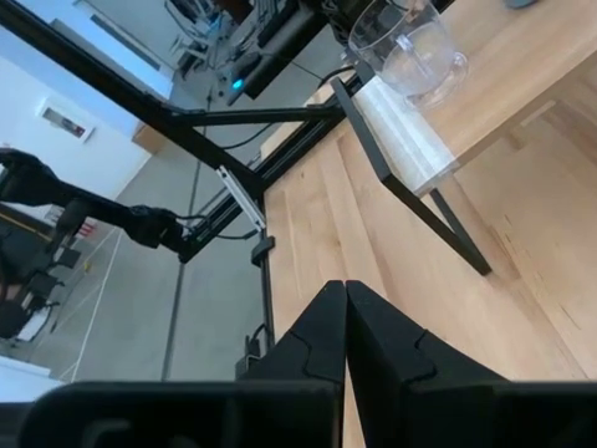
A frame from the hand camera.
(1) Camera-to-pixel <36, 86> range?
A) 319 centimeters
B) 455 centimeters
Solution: B
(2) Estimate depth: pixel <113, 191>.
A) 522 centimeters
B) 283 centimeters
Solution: A
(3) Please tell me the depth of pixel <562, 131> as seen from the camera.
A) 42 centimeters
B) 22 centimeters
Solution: A
